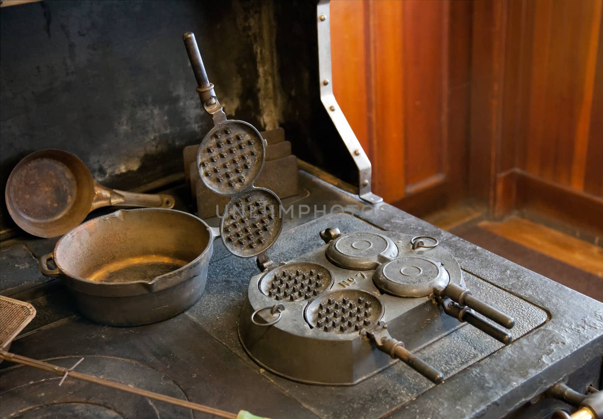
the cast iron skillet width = 16 cm
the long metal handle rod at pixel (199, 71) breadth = 2 cm
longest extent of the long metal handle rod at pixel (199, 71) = 12 cm
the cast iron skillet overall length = 33 cm
